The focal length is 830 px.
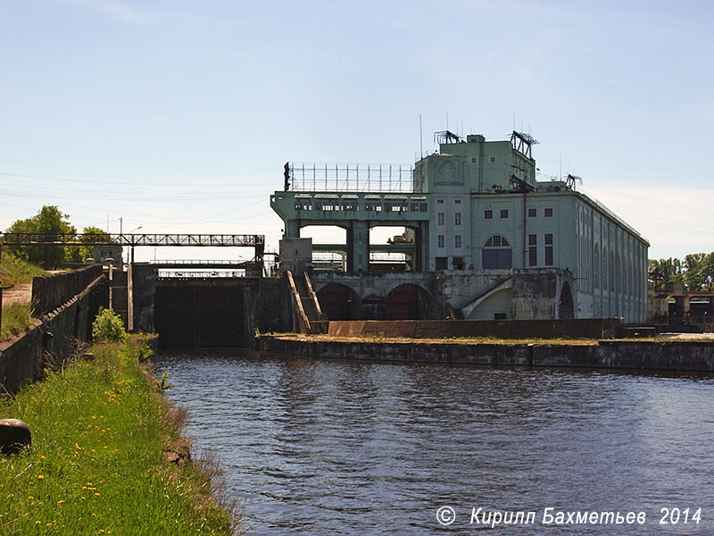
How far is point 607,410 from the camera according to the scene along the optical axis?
83.8 feet

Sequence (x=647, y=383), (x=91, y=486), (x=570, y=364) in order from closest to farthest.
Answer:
(x=91, y=486), (x=647, y=383), (x=570, y=364)

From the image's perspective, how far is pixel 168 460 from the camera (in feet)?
41.3

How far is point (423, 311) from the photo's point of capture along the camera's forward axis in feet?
241

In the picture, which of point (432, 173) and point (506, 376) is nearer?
point (506, 376)

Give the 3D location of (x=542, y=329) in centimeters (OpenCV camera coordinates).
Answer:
(993, 328, 4478)

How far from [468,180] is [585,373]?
42.0 metres

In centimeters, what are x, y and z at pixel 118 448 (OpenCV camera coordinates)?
(-356, 269, 1245)

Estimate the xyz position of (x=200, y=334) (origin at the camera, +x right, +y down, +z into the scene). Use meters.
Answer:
(-12.64, 5.37, 67.38)

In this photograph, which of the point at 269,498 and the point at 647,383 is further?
the point at 647,383

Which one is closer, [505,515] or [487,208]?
[505,515]

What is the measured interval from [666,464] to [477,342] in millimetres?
27125

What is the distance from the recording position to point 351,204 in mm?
75000

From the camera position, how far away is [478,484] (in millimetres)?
15703

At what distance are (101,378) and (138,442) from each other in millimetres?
8226

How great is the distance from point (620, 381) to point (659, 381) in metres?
1.55

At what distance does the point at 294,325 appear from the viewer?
66125mm

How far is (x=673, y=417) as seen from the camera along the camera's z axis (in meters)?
24.1

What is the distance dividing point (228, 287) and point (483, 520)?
55.9m

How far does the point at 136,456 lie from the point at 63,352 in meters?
15.0

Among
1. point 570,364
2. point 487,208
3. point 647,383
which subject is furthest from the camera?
point 487,208

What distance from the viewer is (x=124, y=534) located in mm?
8508

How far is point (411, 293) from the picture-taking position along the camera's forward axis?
246 ft
